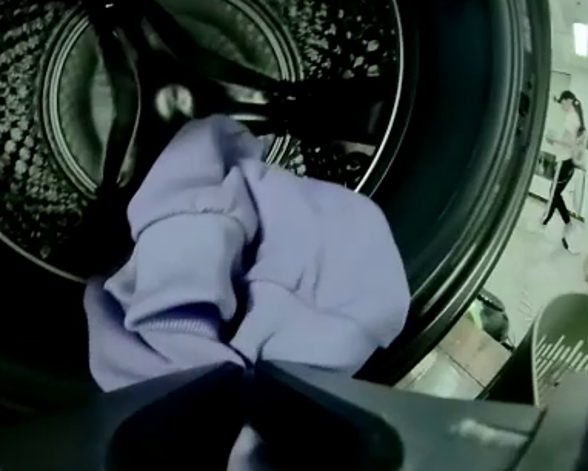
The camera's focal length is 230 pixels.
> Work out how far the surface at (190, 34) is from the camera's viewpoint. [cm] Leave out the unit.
32.4
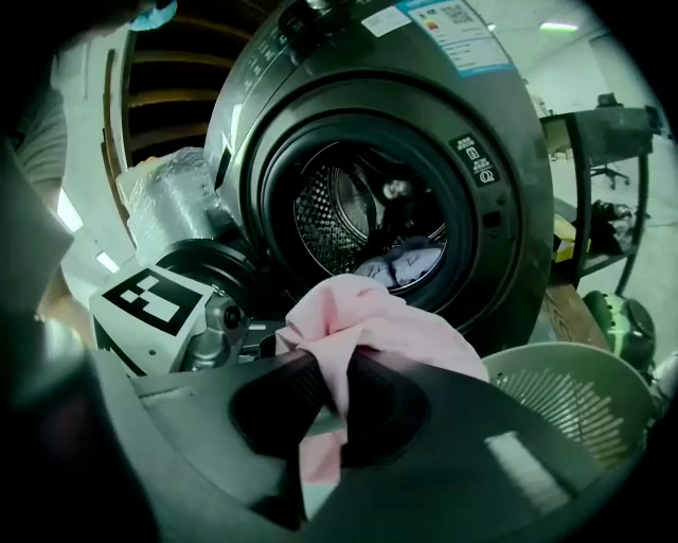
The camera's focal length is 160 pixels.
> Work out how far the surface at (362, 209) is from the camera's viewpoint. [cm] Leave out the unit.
66.5
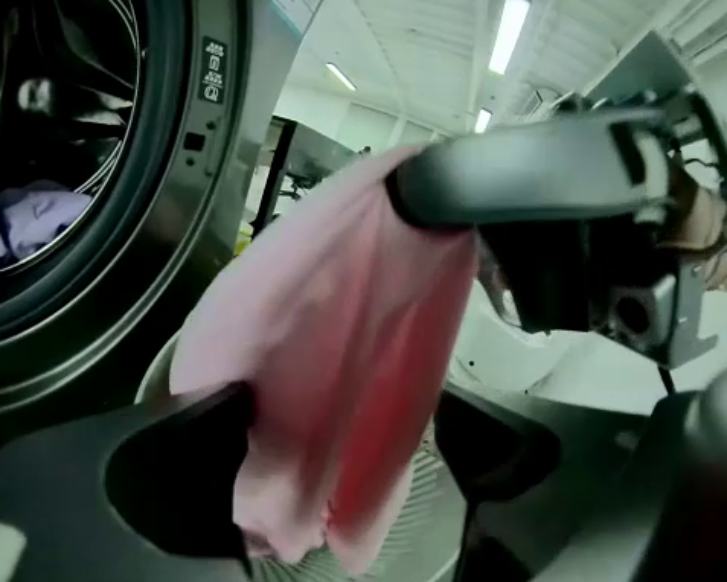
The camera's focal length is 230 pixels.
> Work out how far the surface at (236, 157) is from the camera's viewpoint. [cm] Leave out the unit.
19.5
